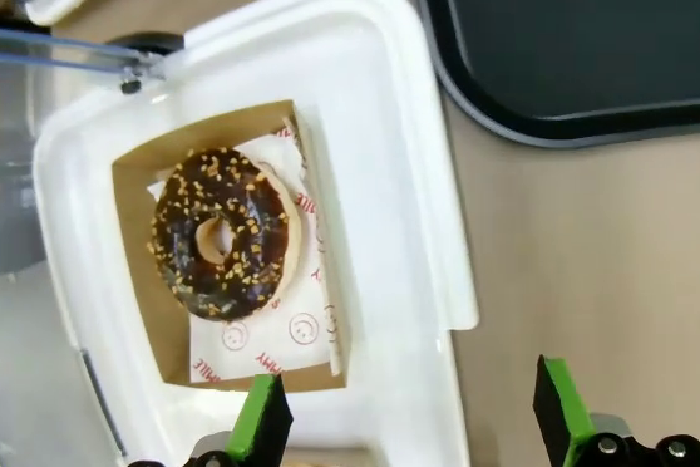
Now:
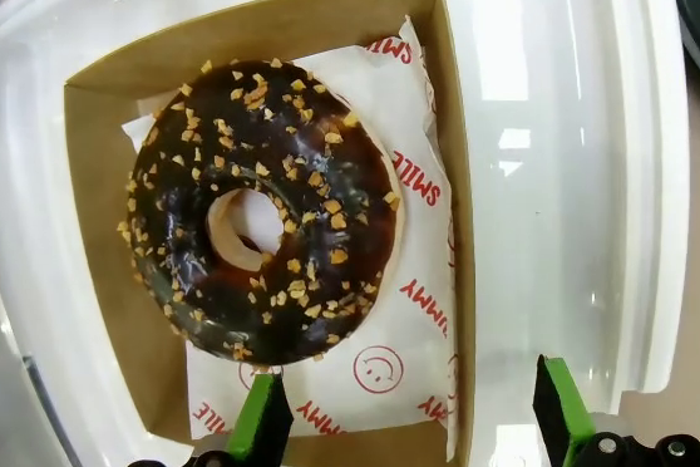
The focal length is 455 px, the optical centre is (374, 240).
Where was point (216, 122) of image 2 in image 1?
[194, 183]
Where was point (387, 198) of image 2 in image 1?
[280, 216]
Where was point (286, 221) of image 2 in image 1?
[232, 232]
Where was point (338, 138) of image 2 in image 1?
[252, 187]
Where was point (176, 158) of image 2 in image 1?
[176, 204]
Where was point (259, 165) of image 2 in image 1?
[216, 204]
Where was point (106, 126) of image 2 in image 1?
[137, 188]
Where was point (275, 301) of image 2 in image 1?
[227, 276]
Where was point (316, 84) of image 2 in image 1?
[244, 159]
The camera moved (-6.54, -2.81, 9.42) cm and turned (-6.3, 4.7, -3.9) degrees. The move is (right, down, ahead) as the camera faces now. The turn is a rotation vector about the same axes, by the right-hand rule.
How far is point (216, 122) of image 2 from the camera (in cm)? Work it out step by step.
Match in image 1: (194, 183)
Lens distortion: too large to triangulate
Estimated depth ≈ 11.8 cm
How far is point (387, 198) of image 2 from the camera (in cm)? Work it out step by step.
Match in image 1: (280, 216)
Lens distortion: small
With the camera's turn undone = (280, 216) rotated by (6.3, -4.7, 3.9) degrees = (242, 156)
Shift in x = 242 − 387 = -145 px
Pixels from centre = 242 − 374 = -132 px
Depth = (focal length × move right − pixels from centre × move ahead) ÷ shift = (455 × (-6.54) − (-132) × 9.42) ÷ (-145) = (-2975.7 − (-1243.44)) ÷ (-145) = -1732.26 ÷ (-145) = 11.9 cm
